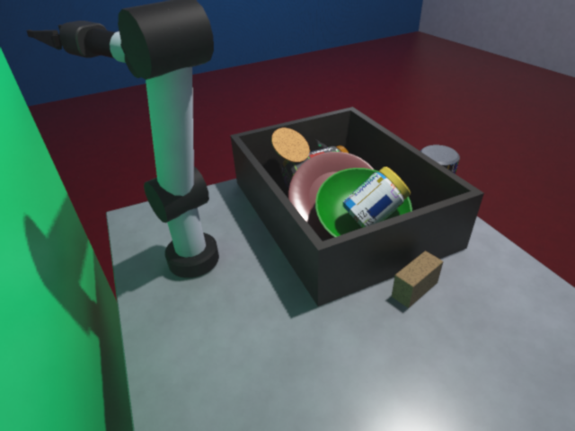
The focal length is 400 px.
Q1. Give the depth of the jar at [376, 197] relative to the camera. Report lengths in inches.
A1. The jar at [376, 197] sits about 26.4 inches away.

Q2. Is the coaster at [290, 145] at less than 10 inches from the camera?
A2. no

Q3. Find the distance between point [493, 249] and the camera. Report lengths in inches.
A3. Point [493, 249] sits about 28.1 inches away.

